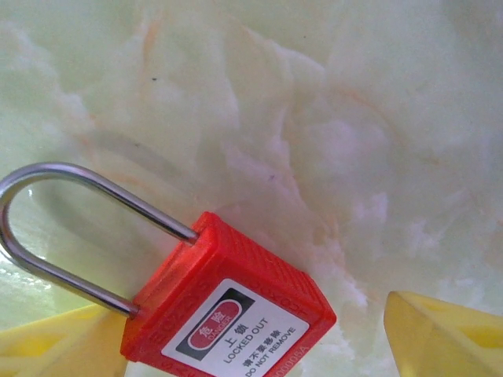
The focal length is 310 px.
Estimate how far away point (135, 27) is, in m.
0.069
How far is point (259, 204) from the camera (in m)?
0.090
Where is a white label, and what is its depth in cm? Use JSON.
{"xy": [238, 334], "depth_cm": 8.2}
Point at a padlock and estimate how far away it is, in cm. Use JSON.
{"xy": [225, 309], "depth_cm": 7.8}
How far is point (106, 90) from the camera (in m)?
0.072
